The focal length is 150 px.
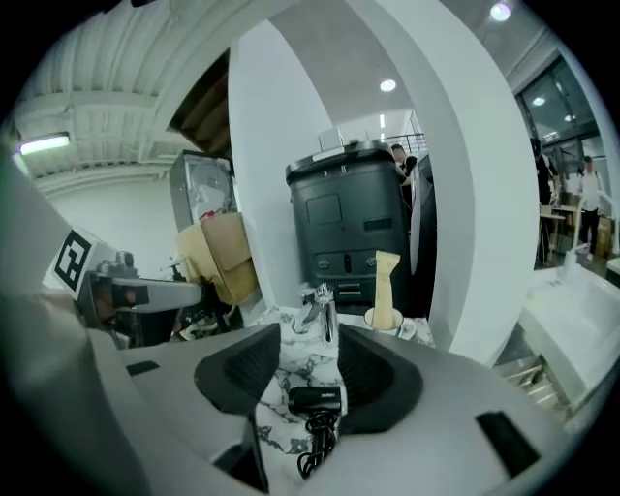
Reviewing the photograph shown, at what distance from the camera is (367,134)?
14.814 feet

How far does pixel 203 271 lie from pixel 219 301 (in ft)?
0.617

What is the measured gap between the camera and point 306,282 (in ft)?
2.559

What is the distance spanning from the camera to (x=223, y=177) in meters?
1.363

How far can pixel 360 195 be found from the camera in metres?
0.556

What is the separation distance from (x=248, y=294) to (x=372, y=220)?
765 mm

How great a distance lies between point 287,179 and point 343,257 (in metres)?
0.458

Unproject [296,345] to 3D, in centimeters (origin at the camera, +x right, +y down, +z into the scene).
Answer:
(-3.6, 24.1, 33.5)

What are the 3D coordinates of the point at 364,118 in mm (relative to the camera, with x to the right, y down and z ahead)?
(1983, -4916, 4130)

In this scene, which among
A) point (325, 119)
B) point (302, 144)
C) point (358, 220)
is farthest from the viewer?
point (325, 119)

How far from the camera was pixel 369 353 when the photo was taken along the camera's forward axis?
0.068 metres

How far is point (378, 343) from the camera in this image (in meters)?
0.070

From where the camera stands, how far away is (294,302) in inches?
38.83

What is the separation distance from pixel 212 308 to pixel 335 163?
2.969 feet

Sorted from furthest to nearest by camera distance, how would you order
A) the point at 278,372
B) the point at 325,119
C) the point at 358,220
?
the point at 325,119 > the point at 358,220 > the point at 278,372

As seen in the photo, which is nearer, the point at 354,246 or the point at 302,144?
the point at 354,246

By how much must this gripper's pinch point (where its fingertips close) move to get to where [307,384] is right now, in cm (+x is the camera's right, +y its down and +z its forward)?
(-0.3, 32.2, 22.1)

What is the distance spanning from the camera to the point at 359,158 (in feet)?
1.680

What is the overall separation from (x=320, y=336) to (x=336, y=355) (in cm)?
7.4

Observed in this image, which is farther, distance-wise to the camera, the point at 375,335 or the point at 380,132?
the point at 380,132

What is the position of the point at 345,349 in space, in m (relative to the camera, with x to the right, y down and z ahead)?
(0.025, 0.070, 0.092)

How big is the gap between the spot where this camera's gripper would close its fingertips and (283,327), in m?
0.359

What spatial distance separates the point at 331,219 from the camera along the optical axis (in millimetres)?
623

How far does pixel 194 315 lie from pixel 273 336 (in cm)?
72.1

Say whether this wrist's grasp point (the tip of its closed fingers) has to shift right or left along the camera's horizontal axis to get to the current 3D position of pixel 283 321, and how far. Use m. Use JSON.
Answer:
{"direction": "left", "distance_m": 0.080}

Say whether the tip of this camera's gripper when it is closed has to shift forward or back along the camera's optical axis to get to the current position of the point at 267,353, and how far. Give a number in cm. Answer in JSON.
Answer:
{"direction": "back", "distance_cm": 1.8}

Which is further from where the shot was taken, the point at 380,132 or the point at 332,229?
the point at 380,132
